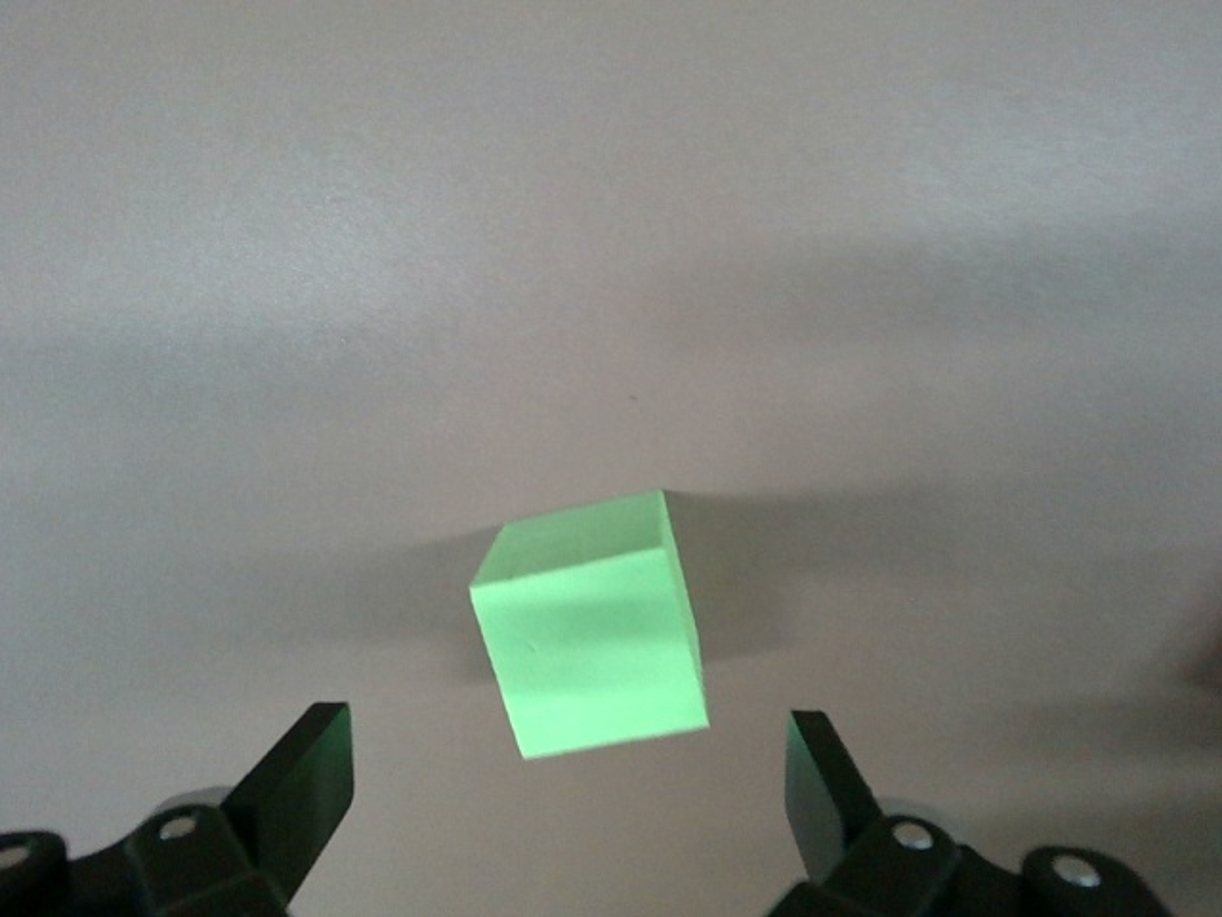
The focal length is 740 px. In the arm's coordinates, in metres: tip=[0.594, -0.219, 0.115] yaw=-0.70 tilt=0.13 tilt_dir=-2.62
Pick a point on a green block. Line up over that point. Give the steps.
Green block: at (579, 593)
Spot straight below the gripper: (591, 630)
Gap right in the picture ≈ -0.002 m
Gap up in the picture ≈ 0.012 m
Picture right, in the arm's axes = (cos(yaw), sin(yaw)) = (cos(-0.70), sin(-0.70)) = (0.765, -0.644)
Picture up, in the arm's axes = (-sin(yaw), cos(yaw)) = (0.644, 0.765)
Move = gap right · picture right + gap up · picture up = -0.002 · (0.765, -0.644) + 0.012 · (0.644, 0.765) = (0.006, 0.010) m
Target = tip + move = (0.594, -0.219) + (0.006, 0.010) = (0.600, -0.209) m
Distance to move = √(0.006² + 0.010²) = 0.012 m
Already lined up (within 0.02 m)? 0.012 < 0.02, so yes
